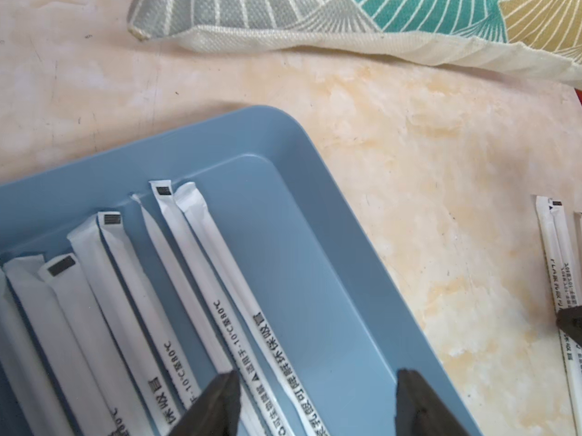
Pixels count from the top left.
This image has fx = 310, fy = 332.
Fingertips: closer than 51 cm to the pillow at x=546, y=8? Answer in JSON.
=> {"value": true}
